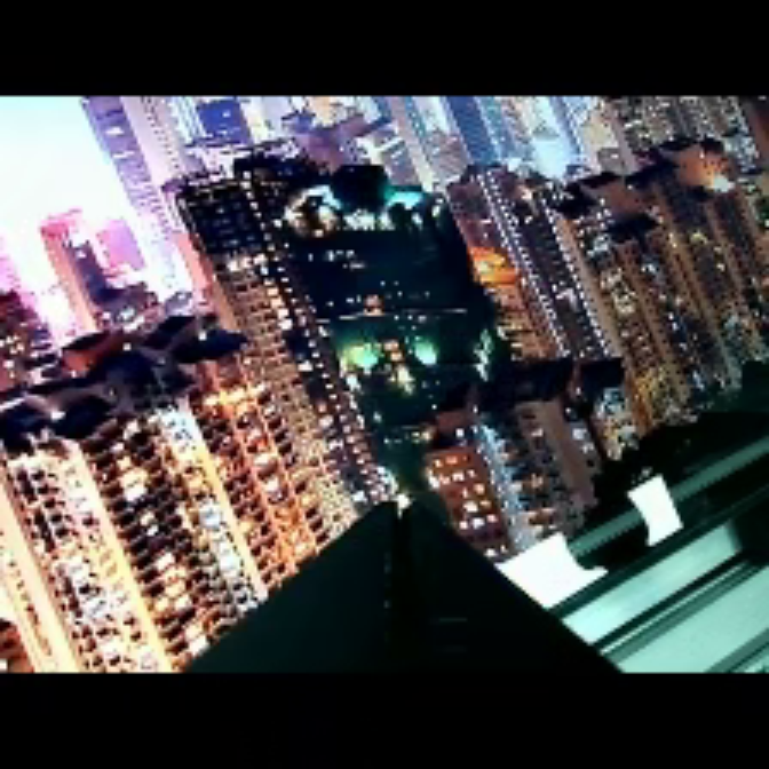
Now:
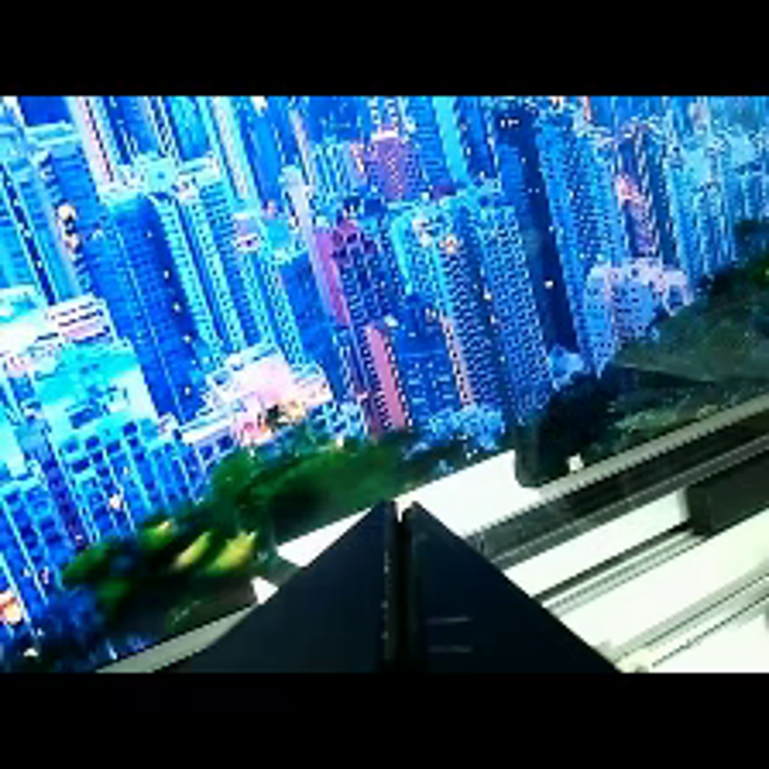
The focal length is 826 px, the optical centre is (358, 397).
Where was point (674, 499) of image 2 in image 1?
[723, 532]
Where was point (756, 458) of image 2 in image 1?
out of view
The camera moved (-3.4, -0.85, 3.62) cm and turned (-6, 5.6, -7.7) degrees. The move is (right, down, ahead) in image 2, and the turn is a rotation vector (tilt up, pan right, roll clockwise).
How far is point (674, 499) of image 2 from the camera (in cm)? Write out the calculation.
Match in image 1: (723, 532)
Lens distortion: small
With the camera's turn undone = (723, 532) rotated by (6, -5.6, 7.7) degrees = (612, 481)
Disparity in x = 612 − 674 = -62 px
Pixels from centre = 612 − 358 = 254 px
Depth = (focal length × move right − pixels from centre × move ahead) / disparity = (826 × (-3.4) − 254 × 3.62) / (-62) = (-2808.4 − 919.48) / (-62) = -3727.88 / (-62) = 60.1 cm
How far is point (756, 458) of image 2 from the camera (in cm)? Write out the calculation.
Match in image 1: out of view, so can't triangulate
Depth ≈ 62.7 cm
